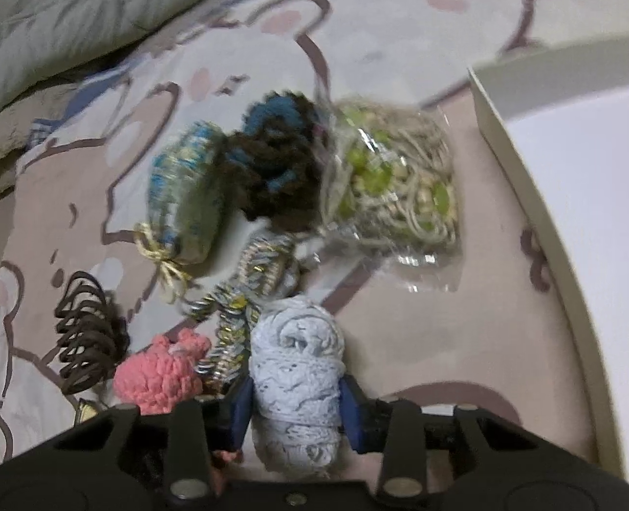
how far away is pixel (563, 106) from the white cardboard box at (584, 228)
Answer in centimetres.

8.9 centimetres

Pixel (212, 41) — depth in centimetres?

35.8 centimetres

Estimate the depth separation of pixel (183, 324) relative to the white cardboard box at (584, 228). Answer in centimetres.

8.4 centimetres

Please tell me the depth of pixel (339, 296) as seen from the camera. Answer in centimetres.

20.3 centimetres

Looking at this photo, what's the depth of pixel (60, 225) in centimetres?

38.2 centimetres

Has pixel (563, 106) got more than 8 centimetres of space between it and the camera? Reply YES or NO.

YES

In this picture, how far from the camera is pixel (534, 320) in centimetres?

15.8 centimetres

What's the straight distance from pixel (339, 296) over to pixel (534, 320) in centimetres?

10.8 centimetres

